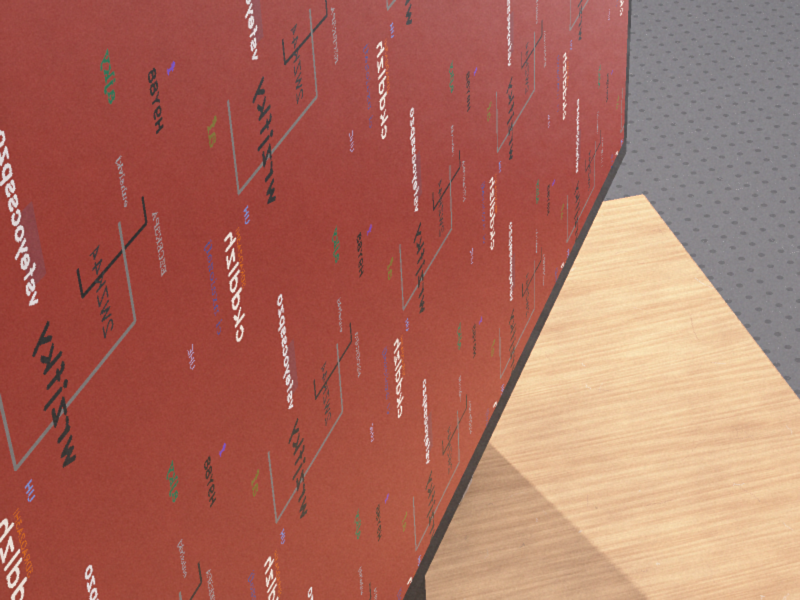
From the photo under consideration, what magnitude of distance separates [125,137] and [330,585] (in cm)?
19.8

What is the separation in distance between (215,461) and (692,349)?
57.7 centimetres

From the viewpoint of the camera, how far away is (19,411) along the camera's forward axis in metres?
0.30

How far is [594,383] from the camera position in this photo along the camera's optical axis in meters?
0.91

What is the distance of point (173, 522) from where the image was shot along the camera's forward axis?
0.37 m

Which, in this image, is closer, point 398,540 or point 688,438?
point 398,540

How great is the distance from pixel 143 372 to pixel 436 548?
26.3 cm

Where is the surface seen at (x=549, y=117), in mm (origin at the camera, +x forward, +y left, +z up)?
(645, -57, 70)

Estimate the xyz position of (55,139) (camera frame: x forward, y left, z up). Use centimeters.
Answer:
(29.5, 6.0, 2.8)

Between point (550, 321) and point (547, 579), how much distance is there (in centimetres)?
20.6

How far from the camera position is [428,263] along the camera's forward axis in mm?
522

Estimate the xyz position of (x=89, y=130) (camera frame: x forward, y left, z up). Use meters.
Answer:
(0.306, 0.056, 0.031)

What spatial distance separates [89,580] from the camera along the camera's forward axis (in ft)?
1.10

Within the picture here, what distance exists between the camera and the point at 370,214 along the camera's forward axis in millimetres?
463

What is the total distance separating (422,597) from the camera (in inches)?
24.27

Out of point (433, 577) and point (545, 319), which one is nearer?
point (545, 319)

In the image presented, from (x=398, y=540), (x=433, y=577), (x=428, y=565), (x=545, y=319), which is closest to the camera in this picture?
(x=398, y=540)

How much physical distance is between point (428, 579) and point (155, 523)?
44.2 centimetres

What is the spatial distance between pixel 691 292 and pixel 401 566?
465 millimetres

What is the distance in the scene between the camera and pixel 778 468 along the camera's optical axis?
2.763 feet

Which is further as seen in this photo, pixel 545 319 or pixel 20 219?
pixel 545 319

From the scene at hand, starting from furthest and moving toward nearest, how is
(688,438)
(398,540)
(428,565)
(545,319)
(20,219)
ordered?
(688,438), (545,319), (428,565), (398,540), (20,219)

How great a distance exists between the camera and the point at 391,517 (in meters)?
0.53
